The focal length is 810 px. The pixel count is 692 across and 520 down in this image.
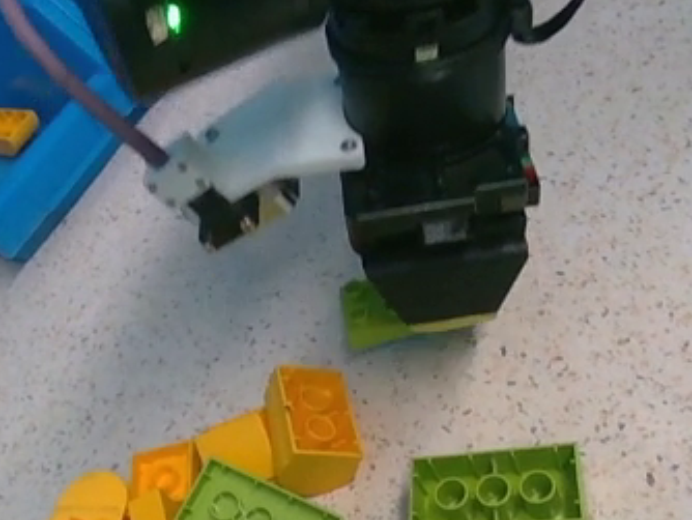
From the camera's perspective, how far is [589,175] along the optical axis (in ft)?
1.358

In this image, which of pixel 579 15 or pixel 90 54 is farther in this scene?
pixel 90 54

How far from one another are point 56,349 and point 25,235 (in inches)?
3.51

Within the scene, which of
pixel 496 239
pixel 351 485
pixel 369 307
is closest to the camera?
pixel 496 239

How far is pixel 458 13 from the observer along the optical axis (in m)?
0.244

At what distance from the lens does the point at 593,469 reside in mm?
311

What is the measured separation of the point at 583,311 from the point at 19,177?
349mm

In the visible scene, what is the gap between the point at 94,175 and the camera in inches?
22.37

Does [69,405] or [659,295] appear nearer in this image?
[659,295]

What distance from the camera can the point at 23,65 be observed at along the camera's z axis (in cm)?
59.6

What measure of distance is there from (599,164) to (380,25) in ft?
0.689

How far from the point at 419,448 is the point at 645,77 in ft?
0.801

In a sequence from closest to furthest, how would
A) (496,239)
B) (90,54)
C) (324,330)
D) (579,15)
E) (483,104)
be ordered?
(483,104)
(496,239)
(324,330)
(579,15)
(90,54)

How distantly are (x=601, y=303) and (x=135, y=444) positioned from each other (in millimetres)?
233

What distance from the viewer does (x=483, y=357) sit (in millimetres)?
362

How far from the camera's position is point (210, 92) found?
59.5 cm

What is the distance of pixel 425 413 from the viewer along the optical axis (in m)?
0.352

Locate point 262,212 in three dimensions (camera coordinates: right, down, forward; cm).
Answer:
(-3.1, -1.7, 30.3)

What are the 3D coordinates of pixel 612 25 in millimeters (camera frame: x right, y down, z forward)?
(155, -136, 486)

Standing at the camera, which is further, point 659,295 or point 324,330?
point 324,330

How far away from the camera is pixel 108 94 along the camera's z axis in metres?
0.552

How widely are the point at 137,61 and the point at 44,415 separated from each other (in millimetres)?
288

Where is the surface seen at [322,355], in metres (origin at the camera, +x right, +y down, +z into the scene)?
(-0.012, 0.047, 0.395)
